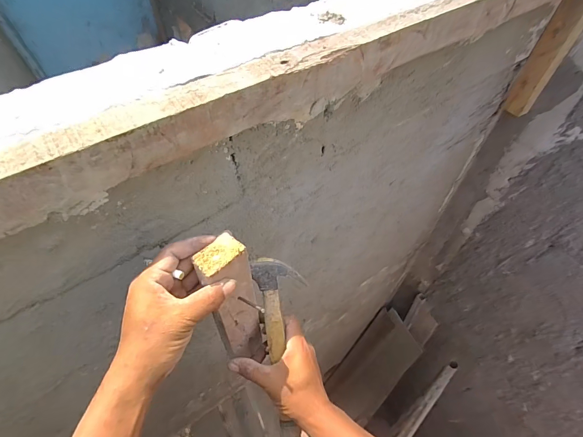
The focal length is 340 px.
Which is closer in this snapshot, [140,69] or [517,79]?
[140,69]

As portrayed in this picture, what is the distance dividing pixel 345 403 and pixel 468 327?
1376mm

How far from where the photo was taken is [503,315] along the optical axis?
47.19 inches

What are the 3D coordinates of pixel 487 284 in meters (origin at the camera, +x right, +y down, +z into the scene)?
(0.696, 0.234, 1.187)

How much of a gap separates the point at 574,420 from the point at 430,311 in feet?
1.888

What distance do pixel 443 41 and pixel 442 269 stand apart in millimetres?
1098

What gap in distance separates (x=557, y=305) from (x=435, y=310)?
56.0 cm

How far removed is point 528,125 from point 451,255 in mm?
563

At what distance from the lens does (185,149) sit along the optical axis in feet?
1.113

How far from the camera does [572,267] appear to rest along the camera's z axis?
903 millimetres

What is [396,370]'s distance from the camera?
75.50 inches

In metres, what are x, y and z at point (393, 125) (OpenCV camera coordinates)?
(0.182, -0.167, 0.599)

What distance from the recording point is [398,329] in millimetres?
1748

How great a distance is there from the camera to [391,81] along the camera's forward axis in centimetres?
50.5

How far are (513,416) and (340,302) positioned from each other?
40.29 inches

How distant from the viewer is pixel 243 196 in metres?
0.496

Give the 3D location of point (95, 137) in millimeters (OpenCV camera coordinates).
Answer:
(-165, -68, 282)

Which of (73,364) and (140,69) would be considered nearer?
(140,69)

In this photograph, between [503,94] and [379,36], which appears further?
[503,94]

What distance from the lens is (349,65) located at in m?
0.386

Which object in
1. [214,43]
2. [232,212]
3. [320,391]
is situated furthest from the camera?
[232,212]

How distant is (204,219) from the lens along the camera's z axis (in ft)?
1.565

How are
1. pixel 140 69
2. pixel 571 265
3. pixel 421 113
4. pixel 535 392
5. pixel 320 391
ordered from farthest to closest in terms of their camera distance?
pixel 535 392
pixel 571 265
pixel 421 113
pixel 320 391
pixel 140 69
